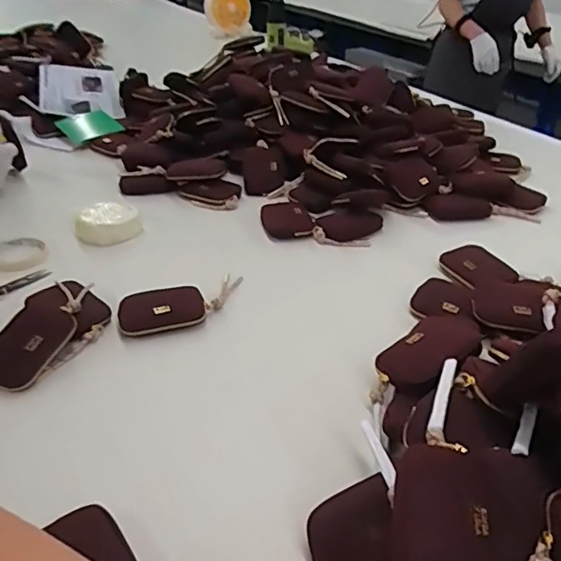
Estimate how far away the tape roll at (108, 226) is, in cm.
95.6
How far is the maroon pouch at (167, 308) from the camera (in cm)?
76.0
